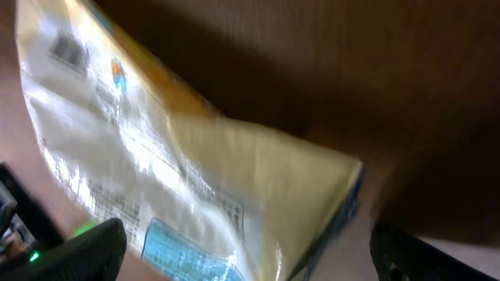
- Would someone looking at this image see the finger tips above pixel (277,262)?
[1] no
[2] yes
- 2
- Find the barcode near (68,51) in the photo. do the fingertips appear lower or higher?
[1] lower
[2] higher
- 1
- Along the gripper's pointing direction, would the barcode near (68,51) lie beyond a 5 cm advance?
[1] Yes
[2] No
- 1
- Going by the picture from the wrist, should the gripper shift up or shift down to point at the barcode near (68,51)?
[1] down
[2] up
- 2
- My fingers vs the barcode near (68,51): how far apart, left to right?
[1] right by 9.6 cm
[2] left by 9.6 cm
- 2
